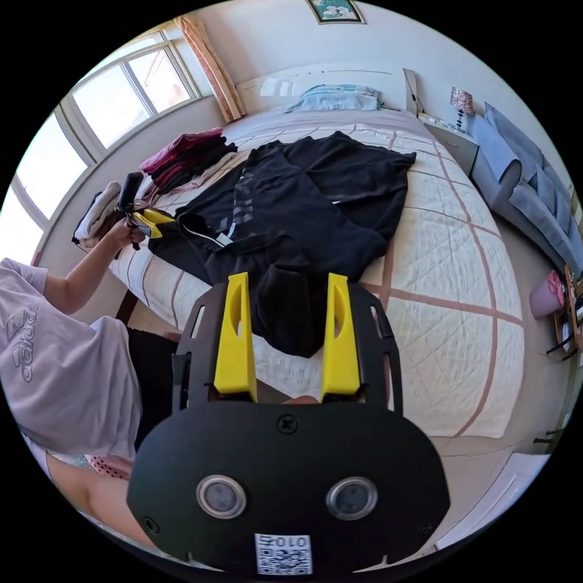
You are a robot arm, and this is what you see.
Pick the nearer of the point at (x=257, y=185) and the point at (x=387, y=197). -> The point at (x=387, y=197)
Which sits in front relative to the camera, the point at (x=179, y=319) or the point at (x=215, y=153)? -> The point at (x=179, y=319)
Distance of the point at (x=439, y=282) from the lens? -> About 0.186 m
